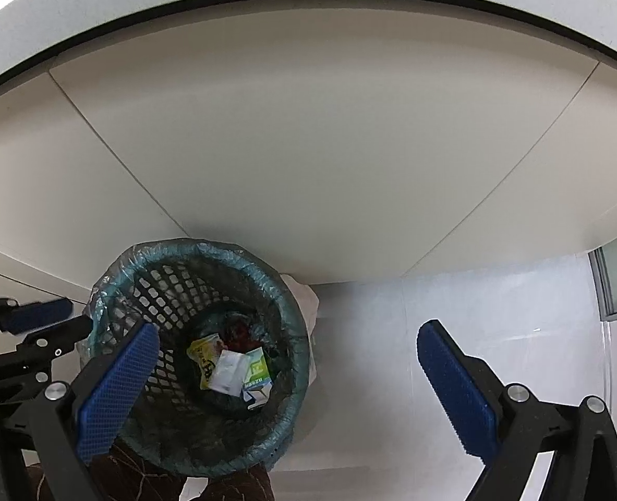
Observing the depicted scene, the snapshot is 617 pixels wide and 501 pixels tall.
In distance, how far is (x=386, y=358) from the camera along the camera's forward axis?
809mm

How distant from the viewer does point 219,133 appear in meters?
0.22

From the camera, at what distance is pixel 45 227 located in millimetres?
340

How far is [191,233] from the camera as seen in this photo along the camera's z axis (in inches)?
15.64

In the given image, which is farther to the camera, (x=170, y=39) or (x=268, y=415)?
(x=268, y=415)

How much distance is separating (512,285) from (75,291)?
4.079 feet

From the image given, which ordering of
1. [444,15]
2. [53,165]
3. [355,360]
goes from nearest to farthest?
[444,15] → [53,165] → [355,360]

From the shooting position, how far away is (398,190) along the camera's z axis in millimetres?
326

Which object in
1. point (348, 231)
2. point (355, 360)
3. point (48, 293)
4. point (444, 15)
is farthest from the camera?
point (355, 360)

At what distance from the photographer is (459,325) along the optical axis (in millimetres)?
831

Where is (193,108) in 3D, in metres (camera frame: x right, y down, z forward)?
(-0.077, -0.096, 0.192)

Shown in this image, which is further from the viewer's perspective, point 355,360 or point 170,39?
point 355,360

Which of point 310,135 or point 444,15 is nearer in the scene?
point 444,15

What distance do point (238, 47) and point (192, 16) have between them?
0.03 meters

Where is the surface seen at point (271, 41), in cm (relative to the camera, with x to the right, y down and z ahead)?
(-1.9, -11.3, 14.8)

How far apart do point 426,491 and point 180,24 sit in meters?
1.08

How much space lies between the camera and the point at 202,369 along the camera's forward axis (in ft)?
1.79

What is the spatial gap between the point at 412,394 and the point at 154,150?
830mm

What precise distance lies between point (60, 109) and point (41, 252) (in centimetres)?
41.7

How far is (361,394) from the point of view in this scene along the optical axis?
78.2 centimetres

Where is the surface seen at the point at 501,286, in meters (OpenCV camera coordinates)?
(0.594, 0.117, 0.859)

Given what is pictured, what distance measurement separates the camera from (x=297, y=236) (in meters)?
0.43

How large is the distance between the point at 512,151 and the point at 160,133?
1.035 ft
